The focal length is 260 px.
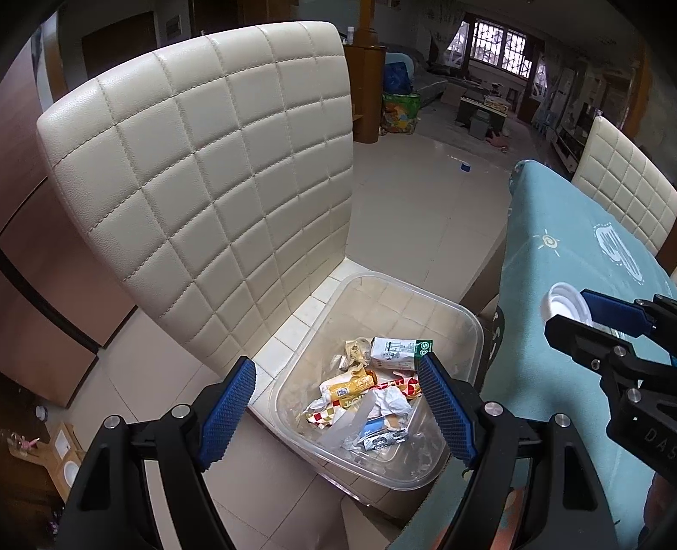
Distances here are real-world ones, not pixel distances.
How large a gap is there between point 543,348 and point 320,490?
83.1 centimetres

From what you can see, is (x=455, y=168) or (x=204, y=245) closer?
(x=204, y=245)

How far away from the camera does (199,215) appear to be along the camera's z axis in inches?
9.59

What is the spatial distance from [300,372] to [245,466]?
679mm

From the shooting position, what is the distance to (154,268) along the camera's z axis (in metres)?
0.211

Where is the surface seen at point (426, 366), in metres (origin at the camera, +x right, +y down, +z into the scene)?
(0.039, 0.040, 0.106)

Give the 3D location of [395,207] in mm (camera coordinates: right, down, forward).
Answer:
(337, -398, 1497)

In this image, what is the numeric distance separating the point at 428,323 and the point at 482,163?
2283 mm

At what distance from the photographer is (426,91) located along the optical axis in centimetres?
269.3

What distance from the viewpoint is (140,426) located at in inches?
2.31

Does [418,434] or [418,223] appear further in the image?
[418,223]

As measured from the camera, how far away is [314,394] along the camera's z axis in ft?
1.373

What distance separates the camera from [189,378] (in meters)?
0.852

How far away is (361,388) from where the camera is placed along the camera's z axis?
407 mm

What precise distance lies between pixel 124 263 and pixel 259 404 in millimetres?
356

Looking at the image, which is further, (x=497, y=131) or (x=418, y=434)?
(x=497, y=131)

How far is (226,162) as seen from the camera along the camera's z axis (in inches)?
9.74

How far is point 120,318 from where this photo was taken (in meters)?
0.939

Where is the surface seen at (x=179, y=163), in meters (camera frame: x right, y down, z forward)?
(-0.149, -0.107, 0.200)

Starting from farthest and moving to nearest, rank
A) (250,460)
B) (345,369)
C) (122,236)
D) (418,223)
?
(418,223) → (250,460) → (345,369) → (122,236)

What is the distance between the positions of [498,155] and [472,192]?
1114mm

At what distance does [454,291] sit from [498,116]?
2.543 metres

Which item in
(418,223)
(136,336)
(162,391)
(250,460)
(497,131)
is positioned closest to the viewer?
(250,460)
